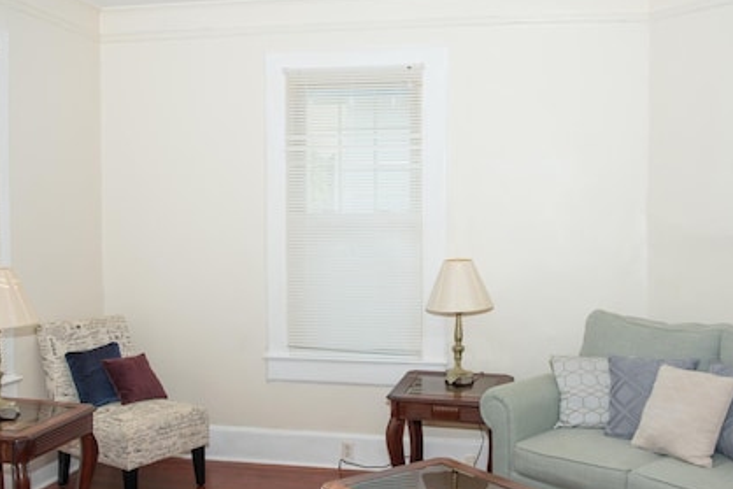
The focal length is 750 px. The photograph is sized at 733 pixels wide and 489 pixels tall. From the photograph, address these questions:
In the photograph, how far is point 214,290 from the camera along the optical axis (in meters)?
4.77

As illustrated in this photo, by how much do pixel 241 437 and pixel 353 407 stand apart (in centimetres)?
75

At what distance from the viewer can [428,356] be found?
4.46 m

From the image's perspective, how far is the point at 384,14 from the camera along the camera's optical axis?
4473 millimetres

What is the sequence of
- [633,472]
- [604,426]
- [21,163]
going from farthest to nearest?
[21,163] → [604,426] → [633,472]

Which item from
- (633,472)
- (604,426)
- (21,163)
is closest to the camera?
(633,472)

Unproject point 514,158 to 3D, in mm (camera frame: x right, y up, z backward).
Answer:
(863, 498, -4341)

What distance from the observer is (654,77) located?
13.6 ft

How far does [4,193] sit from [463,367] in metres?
2.70

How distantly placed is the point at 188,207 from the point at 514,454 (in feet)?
8.42

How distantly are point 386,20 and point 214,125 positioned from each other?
1.24 metres

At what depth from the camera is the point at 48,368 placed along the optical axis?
13.6 ft

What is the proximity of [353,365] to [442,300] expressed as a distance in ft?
2.96

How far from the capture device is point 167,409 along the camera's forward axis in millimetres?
4132

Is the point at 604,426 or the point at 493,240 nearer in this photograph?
the point at 604,426

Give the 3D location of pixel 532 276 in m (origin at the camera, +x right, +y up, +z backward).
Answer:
(0.97, -0.18, -4.32)

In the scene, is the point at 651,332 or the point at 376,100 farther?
the point at 376,100

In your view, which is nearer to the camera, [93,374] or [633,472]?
[633,472]

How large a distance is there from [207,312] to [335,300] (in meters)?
0.84

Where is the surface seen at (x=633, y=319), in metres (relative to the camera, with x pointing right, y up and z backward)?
(1.40, -0.39, -3.84)

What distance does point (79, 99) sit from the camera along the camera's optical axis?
4.70 m

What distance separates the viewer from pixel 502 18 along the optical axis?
432cm

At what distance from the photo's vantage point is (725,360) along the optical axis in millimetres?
3406
